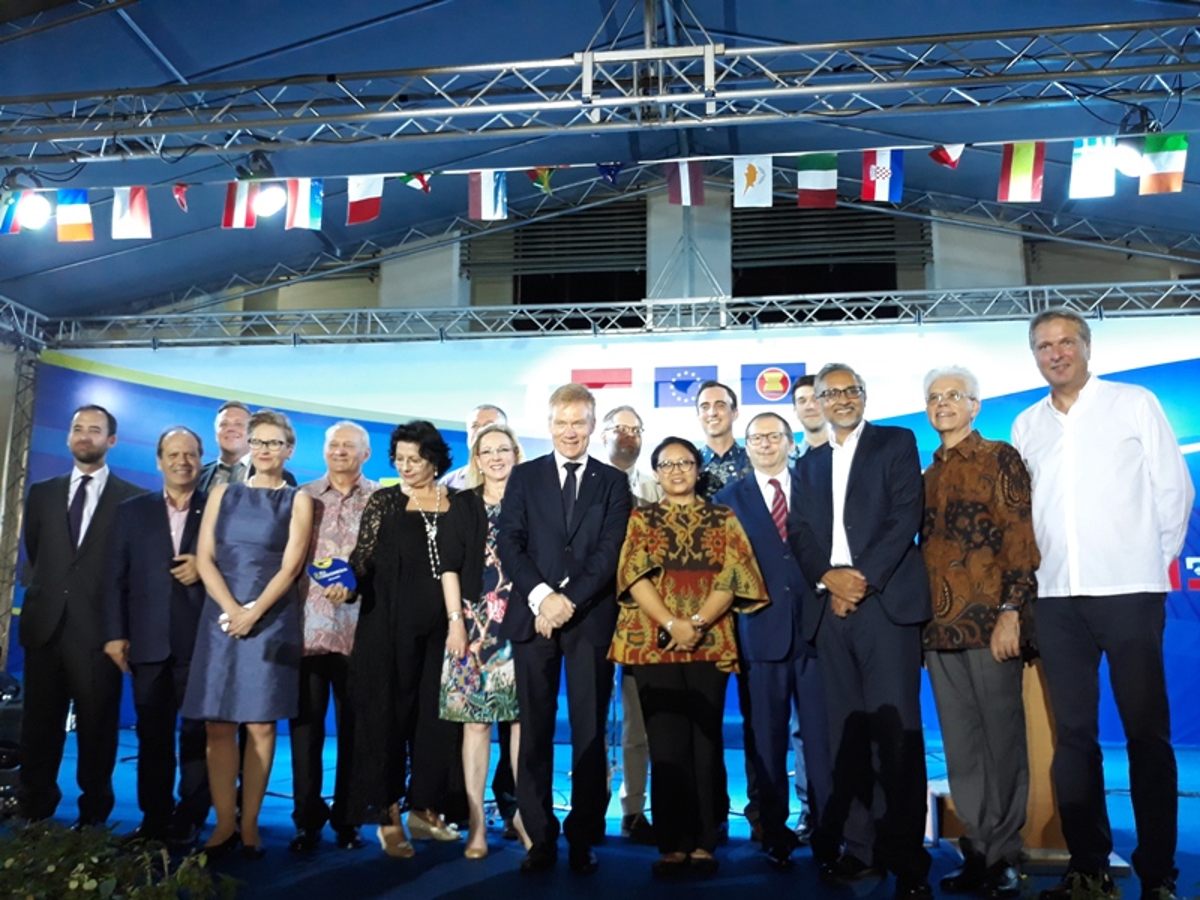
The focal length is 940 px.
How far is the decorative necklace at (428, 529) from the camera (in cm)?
380.7
